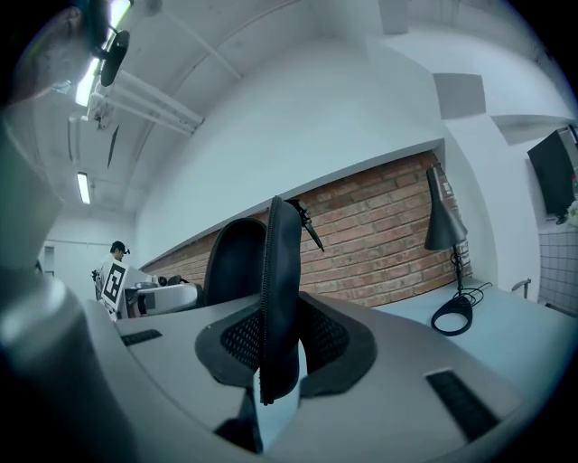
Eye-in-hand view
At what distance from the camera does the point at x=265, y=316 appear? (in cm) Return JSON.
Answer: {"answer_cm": 7.7}
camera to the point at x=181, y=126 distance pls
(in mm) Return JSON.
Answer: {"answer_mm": 1368}
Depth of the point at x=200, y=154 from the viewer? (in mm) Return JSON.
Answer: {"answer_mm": 1219}
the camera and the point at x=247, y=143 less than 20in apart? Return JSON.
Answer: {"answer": false}
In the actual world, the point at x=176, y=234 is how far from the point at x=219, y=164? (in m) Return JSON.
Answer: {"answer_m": 0.914}
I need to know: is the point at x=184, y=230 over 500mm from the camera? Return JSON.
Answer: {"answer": true}
